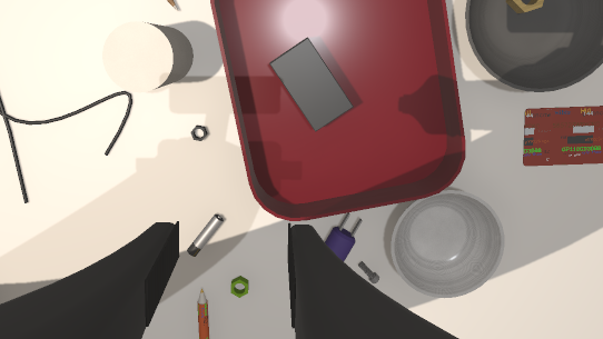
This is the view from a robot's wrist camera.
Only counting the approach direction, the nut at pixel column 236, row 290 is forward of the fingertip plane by 29.9 centimetres.
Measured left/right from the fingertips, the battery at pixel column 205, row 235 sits 5.3 centimetres left.
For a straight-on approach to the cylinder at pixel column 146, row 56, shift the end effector 8.1 centimetres left and 4.3 centimetres up.
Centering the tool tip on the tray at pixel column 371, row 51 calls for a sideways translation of 9.7 centimetres right.
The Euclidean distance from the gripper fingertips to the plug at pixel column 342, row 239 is 31.5 centimetres.
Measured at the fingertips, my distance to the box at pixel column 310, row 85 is 27.5 centimetres.
